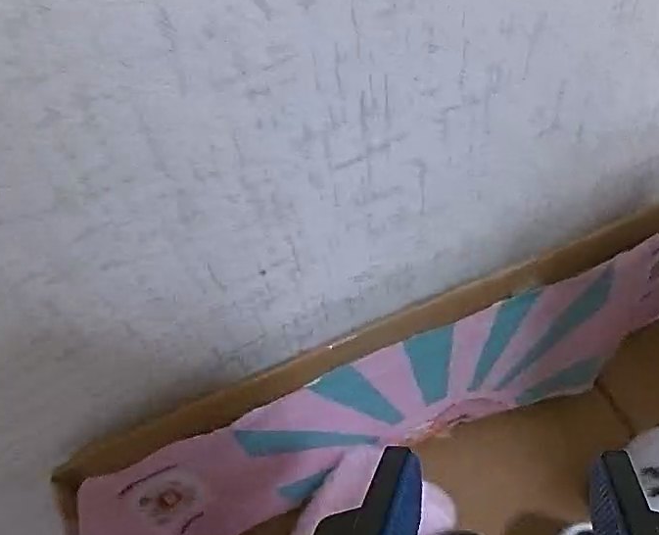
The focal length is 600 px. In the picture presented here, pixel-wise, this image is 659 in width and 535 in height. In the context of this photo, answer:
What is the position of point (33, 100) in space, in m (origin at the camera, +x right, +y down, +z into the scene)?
(-0.066, -0.036, 0.116)

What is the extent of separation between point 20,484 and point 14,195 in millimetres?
122

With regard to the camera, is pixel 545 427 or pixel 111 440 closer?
pixel 111 440

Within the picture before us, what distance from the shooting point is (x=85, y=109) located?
12.4 centimetres

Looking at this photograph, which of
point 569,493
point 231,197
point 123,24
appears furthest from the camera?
point 569,493

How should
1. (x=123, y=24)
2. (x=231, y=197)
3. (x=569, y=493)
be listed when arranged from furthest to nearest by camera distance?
1. (x=569, y=493)
2. (x=231, y=197)
3. (x=123, y=24)

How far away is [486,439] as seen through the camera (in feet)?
0.91

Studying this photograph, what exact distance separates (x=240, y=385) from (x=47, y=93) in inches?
5.02

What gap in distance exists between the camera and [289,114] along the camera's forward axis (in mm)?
151

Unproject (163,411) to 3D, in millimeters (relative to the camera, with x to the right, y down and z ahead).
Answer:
(-61, 48, 204)

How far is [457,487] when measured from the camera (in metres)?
0.27

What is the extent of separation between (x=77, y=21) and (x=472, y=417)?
0.805 feet

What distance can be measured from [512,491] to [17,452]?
0.22m

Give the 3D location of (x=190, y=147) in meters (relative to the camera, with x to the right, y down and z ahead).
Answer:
(-0.035, -0.029, 0.145)

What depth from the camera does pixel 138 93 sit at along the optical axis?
12.8cm

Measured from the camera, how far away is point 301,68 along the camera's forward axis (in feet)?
0.47

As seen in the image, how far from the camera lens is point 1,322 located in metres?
0.15

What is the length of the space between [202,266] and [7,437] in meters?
0.09

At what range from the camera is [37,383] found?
0.17 m

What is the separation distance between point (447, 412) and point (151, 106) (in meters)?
0.20

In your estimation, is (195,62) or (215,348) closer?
(195,62)

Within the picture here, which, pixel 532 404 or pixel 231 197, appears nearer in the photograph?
pixel 231 197

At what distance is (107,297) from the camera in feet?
0.53
